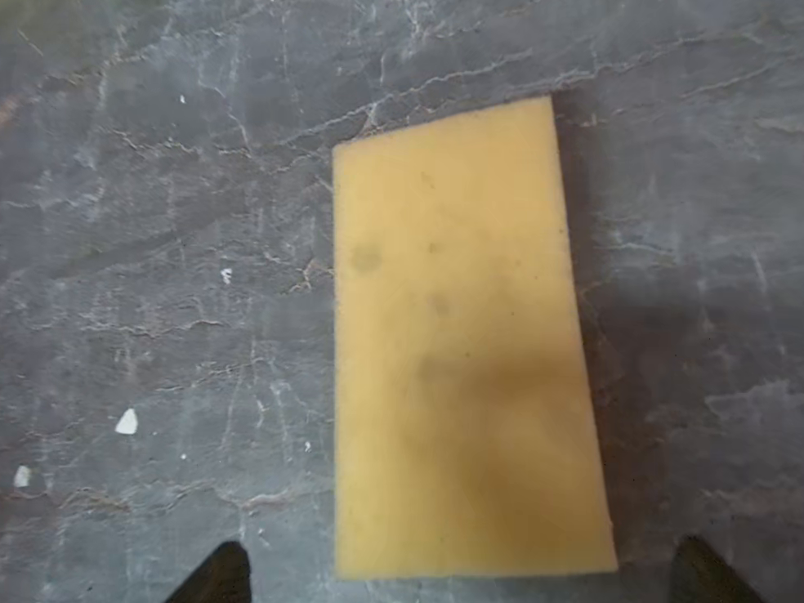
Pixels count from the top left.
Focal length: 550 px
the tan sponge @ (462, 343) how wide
~0.067 m

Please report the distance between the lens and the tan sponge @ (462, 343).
~0.143 m

